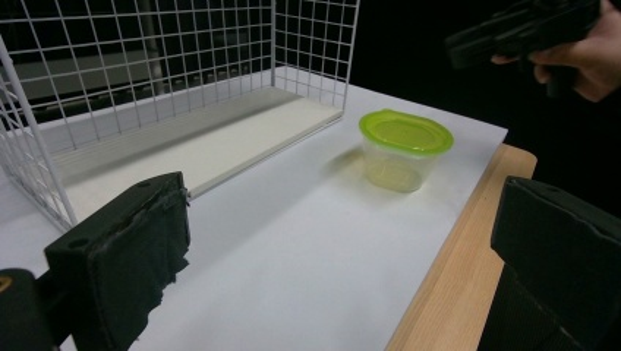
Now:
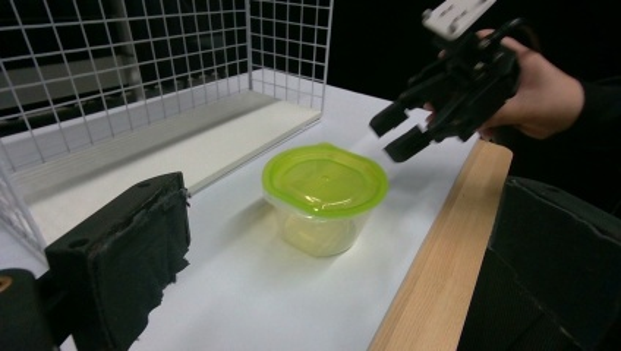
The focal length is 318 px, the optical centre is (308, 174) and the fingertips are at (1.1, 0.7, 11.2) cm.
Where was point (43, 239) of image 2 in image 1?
[76, 221]
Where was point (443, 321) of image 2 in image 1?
[462, 322]
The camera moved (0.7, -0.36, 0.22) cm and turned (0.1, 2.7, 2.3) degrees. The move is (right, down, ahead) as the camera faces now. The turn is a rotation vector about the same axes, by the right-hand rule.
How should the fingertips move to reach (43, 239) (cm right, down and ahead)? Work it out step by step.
Same point in image 1: (76, 221)
Lens distortion: small, but there's too little parallax to triangulate reliably
Depth by eye ≈ 22.8 cm
Right of the camera ≈ -19.3 cm
Down from the camera ≈ 4.7 cm
Offset = (right, down, depth) − fingertips = (-19.3, 4.7, 22.8) − (1.1, 0.7, 11.2) = (-20.4, 4.0, 11.6) cm
Between the fingers? no
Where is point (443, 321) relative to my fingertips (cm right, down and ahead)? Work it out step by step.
Same point in image 1: (462, 322)
Lens distortion: small
Without the rotation = (462, 322) rotated by (-0.1, -2.7, -2.3) degrees = (450, 314)
Shift in x = 450 − 443 = 7 px, too small to triangulate
Depth by eye ≈ 25.1 cm
Right of the camera = (x − centre x) × depth / focal length = (443 − 308) × 25.1 / 318 = 10.7 cm
Down from the camera = (y − centre y) × depth / focal length = (321 − 174) × 25.1 / 318 = 11.6 cm
Offset = (right, down, depth) − fingertips = (10.7, 11.6, 25.1) − (1.1, 0.7, 11.2) = (9.6, 10.9, 13.9) cm
Between the fingers? no
